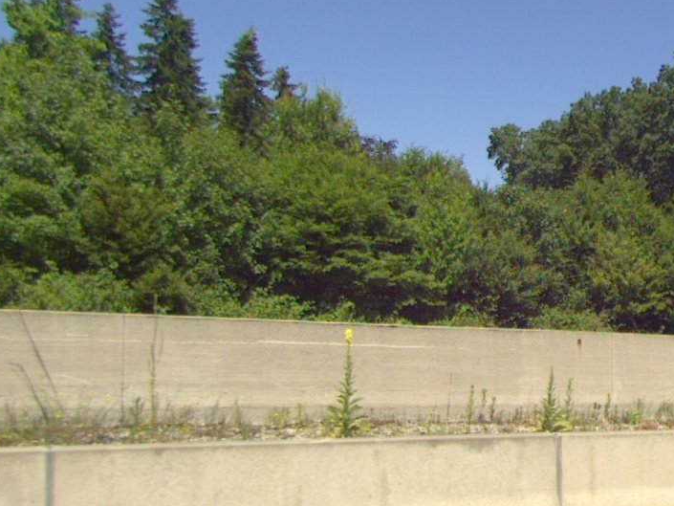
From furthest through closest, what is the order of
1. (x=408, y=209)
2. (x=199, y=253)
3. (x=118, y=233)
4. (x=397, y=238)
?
(x=408, y=209) → (x=397, y=238) → (x=199, y=253) → (x=118, y=233)

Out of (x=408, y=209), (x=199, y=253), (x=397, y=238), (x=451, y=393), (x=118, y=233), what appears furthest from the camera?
(x=408, y=209)

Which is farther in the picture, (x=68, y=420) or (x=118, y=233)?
(x=118, y=233)

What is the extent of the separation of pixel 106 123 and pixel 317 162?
21.9 ft

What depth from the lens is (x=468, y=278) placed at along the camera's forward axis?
33.5 meters

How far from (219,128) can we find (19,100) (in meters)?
5.88

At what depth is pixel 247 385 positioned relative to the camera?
8.59m

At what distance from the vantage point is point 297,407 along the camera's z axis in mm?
8644

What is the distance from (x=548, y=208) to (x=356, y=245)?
930cm

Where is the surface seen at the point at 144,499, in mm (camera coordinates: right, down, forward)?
(-1146, 1457, 6003)

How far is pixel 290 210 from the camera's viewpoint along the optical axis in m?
33.3

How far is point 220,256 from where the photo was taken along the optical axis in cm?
3153

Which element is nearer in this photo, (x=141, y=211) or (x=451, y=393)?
(x=451, y=393)

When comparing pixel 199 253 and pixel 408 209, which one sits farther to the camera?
pixel 408 209

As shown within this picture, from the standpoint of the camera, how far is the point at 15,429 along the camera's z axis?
7.20 metres

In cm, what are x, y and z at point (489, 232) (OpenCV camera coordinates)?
(557, -73, 3422)

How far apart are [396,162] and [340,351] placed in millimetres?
28400

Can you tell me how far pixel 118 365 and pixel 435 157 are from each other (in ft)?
101

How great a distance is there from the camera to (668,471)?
9.52 ft

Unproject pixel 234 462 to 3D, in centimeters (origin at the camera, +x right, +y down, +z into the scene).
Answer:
(-64, 130, 620)

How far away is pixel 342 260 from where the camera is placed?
32.0m

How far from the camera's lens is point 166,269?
2883 centimetres

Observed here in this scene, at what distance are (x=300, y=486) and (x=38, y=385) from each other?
2.70 metres
